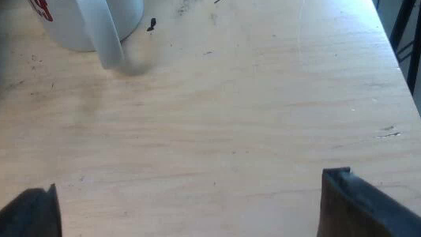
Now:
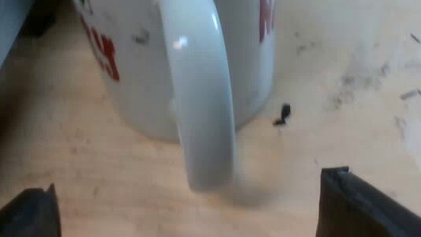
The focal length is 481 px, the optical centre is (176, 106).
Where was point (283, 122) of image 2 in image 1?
[152, 28]
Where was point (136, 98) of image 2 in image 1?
[64, 29]
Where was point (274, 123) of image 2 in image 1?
[147, 30]
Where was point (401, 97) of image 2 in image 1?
[214, 2]
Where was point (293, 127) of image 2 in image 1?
[158, 30]
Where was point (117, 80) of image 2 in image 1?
[51, 20]
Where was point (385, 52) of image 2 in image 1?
out of view
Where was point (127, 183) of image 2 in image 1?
[70, 78]
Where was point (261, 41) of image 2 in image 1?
out of view
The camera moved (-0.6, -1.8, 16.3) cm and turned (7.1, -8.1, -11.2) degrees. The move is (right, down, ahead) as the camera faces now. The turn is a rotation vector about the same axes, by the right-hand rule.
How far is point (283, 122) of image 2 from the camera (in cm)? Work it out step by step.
In image 1: (152, 28)
Lens distortion: small
With the camera's turn undone = (152, 28) rotated by (-7.1, 8.1, 11.2) degrees = (229, 91)
Disparity in x = 229 - 283 = -54 px
Pixels from centre = 229 - 176 = 53 px
Depth = (focal length · move right - pixels from centre · move ahead) / disparity = (481 · (-0.6) - 53 · 16.3) / (-54) = (-288.6 - 863.9) / (-54) = -1152.5 / (-54) = 21.3 cm
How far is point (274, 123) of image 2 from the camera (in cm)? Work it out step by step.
In image 1: (147, 30)
Lens distortion: small
With the camera's turn undone = (147, 30) rotated by (-7.1, 8.1, 11.2) degrees = (224, 92)
Disparity in x = 224 - 274 = -50 px
Pixels from centre = 224 - 176 = 48 px
Depth = (focal length · move right - pixels from centre · move ahead) / disparity = (481 · (-0.6) - 48 · 16.3) / (-50) = (-288.6 - 782.4) / (-50) = -1071 / (-50) = 21.4 cm
